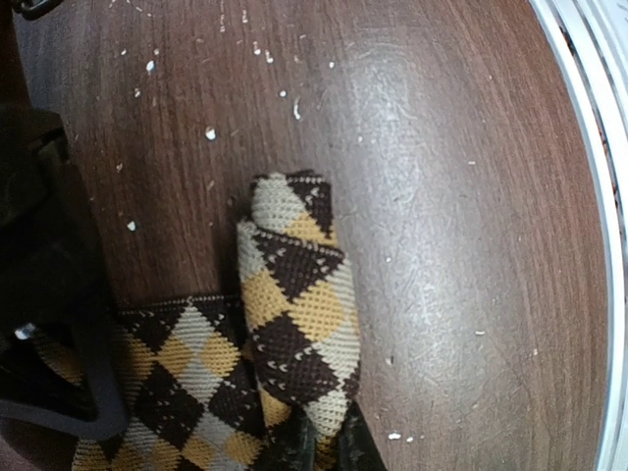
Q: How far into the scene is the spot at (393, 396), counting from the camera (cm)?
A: 11.0cm.
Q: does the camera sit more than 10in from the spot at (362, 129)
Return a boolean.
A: False
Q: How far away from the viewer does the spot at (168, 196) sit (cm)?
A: 10.2cm.
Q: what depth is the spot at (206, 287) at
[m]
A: 0.103m.
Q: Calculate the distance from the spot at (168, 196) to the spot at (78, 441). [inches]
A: 3.8in.
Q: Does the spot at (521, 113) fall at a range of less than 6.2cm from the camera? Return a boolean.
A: False
